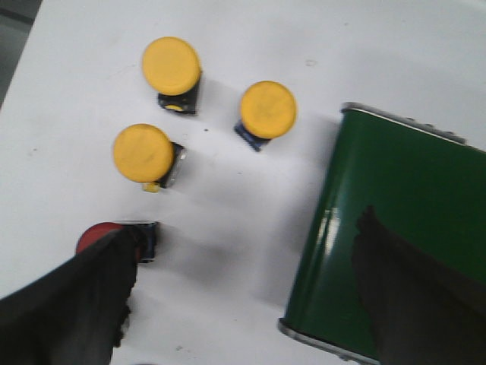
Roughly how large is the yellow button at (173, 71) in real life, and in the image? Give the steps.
True size ~ 3.8 cm
Opposite edges: (158, 39), (184, 92)
Size in the image = sqrt((184 - 158)**2 + (92 - 39)**2) = 59 px
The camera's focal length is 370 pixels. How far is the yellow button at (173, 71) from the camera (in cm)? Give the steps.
Depth = focal length * true size / size in the image = 370 * 3.8 / 59 = 23.8 cm
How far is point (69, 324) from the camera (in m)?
0.08
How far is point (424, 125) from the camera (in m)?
0.25
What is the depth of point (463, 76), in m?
0.33
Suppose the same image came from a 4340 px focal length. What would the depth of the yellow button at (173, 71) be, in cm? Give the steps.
Depth = focal length * true size / size in the image = 4340 * 3.8 / 59 = 279.5 cm
